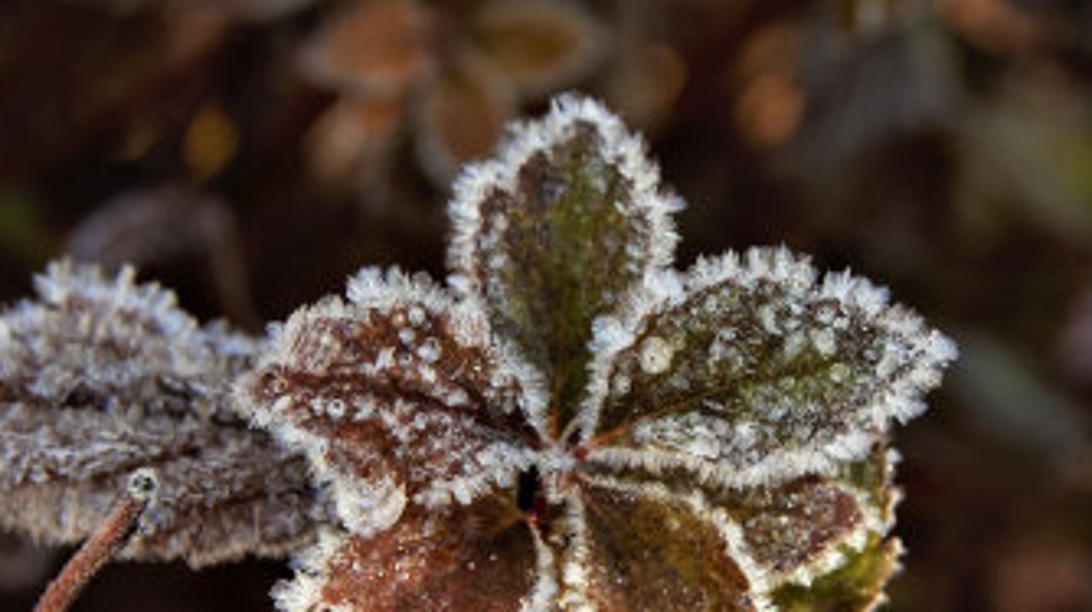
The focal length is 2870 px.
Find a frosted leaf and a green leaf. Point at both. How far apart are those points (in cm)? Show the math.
Frosted leaf: at (37, 423), depth ≈ 19.1 cm
Green leaf: at (756, 371), depth ≈ 18.6 cm
Gap in the image plane ≈ 4.8 cm
Depth gap = 19.1 − 18.6 = 0.5 cm
Total distance = √(gap in the image plane² + depth gap²) = √(4.8² + 0.5²) = 4.8 cm
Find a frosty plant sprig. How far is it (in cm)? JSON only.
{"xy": [456, 531], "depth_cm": 18.6}
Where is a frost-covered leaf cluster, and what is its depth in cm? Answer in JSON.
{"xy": [577, 453], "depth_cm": 19.0}
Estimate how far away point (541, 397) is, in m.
0.191
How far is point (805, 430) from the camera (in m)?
0.185
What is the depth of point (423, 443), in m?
0.184
